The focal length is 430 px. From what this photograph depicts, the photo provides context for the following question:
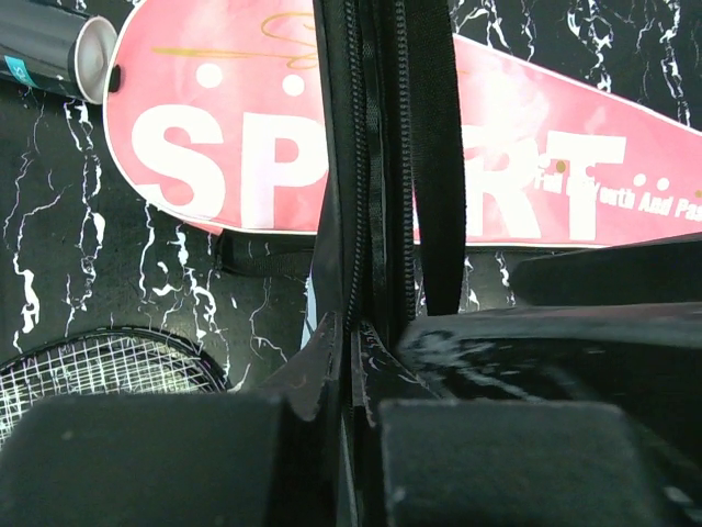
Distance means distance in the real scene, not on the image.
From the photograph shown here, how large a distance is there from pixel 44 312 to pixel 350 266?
356 mm

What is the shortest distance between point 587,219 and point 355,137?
1.224ft

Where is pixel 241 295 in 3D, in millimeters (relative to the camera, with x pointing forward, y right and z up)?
(384, -99, -25)

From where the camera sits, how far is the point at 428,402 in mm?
34

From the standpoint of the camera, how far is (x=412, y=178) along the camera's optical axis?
11.7 cm

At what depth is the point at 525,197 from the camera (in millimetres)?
398

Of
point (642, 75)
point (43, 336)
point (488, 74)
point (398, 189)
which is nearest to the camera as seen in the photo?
point (398, 189)

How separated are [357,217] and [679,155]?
45.3 centimetres

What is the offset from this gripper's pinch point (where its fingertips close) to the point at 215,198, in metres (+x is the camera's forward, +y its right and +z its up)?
(0.212, -0.114, 0.078)

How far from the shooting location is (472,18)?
1.422 ft

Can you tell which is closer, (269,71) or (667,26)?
(269,71)

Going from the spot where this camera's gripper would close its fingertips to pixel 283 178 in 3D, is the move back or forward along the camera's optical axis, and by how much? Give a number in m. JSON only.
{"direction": "forward", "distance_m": 0.219}

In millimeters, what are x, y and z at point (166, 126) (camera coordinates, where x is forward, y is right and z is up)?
(356, -156, 118)

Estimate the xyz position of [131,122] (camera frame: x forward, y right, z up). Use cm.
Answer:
(35.3, -18.4, 12.1)

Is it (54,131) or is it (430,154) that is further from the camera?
(54,131)

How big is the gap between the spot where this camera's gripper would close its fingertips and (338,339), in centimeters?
3.5

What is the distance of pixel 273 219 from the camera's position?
368 millimetres

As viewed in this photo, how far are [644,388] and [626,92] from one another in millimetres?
506

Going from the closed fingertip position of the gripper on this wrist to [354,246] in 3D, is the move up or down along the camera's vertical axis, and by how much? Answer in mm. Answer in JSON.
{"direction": "up", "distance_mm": 25}

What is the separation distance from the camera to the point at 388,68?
0.109m

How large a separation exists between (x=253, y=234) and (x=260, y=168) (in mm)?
59

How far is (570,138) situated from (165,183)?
1.220 feet

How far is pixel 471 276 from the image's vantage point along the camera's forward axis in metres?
0.418

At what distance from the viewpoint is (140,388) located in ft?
1.191

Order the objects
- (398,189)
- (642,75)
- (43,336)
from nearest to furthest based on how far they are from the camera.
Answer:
(398,189), (43,336), (642,75)

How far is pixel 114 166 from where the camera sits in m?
0.374
